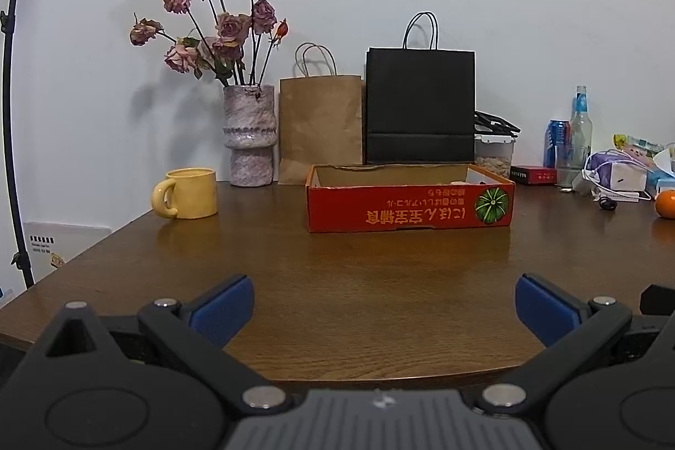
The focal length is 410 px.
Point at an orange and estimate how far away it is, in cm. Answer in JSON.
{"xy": [670, 204], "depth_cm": 65.1}
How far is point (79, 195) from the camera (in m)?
1.014
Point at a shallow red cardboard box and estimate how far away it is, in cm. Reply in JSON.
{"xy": [410, 206], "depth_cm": 61.7}
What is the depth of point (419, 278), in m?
0.448
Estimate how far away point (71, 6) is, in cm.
91.4
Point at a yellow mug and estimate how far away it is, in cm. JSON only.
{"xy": [186, 193], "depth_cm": 64.7}
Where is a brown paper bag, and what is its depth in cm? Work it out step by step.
Position in the image: (321, 127)
Opposite edges: (278, 113), (361, 113)
Size in the image = 361 − 278 = 83 px
Real size ≈ 20.8 cm
Depth = focal length × real size / size in the image = 410 × 20.8 / 83 = 102.7 cm
